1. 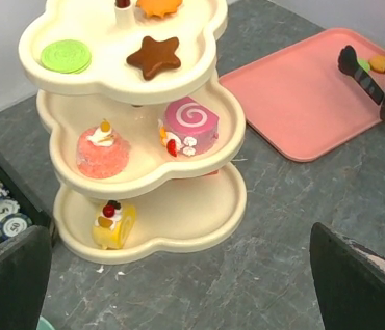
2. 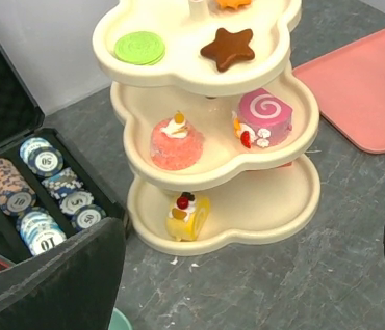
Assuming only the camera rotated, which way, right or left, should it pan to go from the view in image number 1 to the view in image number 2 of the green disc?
left
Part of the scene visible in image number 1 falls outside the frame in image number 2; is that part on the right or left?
right
